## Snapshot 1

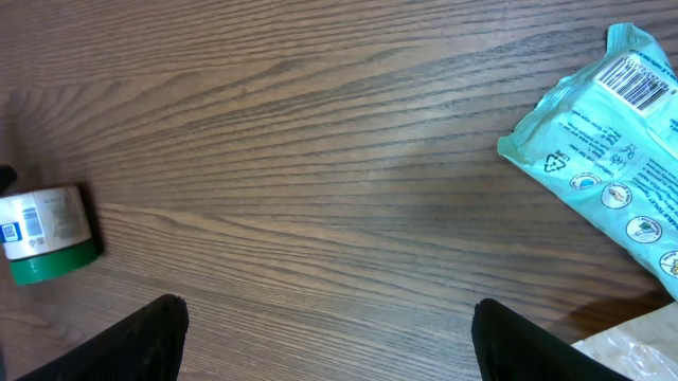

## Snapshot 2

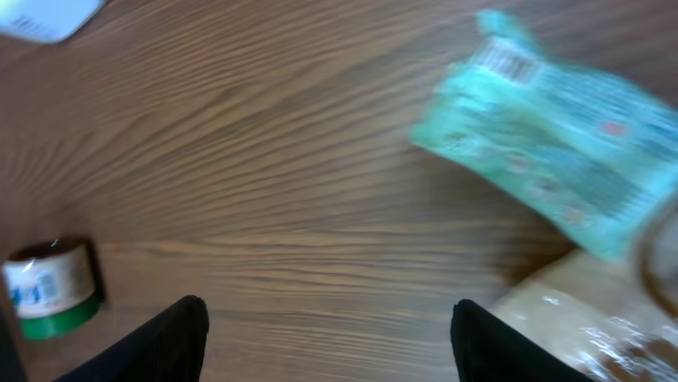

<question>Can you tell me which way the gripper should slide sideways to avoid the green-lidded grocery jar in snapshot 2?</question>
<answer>right</answer>
